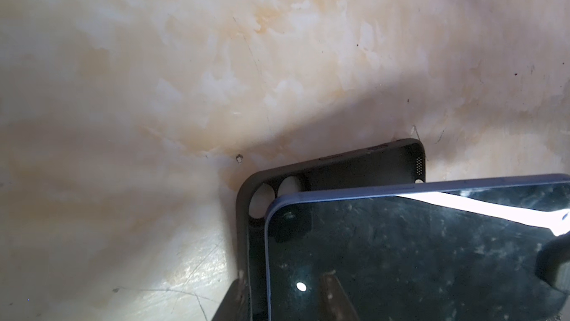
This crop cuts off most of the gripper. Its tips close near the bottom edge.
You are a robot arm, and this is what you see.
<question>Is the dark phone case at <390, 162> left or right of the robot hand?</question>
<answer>I'm going with right.</answer>
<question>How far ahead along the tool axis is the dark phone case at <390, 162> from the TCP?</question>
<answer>Around 0.100 m forward.</answer>
